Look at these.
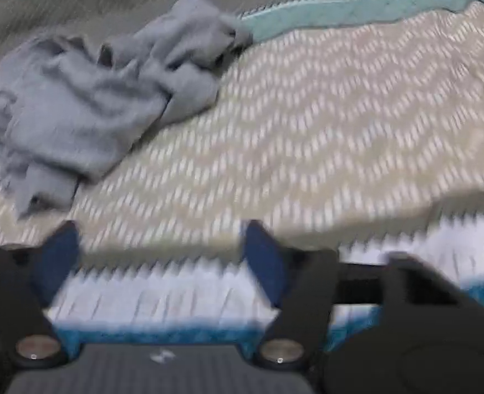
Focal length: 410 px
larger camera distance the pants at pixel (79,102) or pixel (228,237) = The pants at pixel (79,102).
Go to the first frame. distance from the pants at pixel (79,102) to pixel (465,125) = 0.318 m.
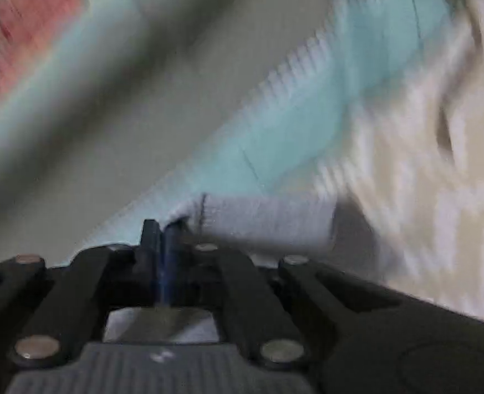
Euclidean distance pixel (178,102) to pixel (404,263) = 0.253 m.
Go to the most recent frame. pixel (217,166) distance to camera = 0.303 m.
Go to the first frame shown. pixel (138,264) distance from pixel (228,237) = 0.061 m.
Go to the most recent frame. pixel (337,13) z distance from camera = 0.294 m.
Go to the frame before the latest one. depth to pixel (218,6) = 0.510 m.
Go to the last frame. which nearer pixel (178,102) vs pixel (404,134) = Pixel (404,134).
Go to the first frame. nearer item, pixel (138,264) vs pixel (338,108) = Pixel (138,264).
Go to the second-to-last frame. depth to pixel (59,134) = 0.308 m.
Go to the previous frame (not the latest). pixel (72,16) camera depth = 0.579 m.
